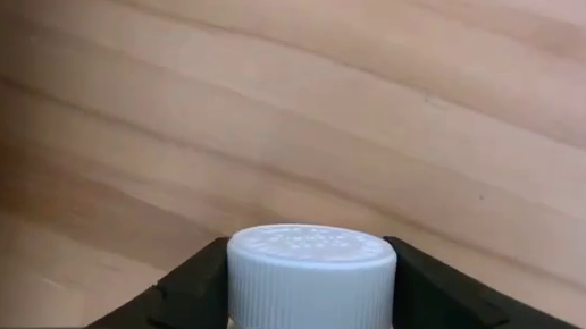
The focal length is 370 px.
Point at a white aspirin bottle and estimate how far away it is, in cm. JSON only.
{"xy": [309, 271], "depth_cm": 7.8}
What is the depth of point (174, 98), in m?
0.122
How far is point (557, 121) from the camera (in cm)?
10.2
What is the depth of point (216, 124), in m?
0.121
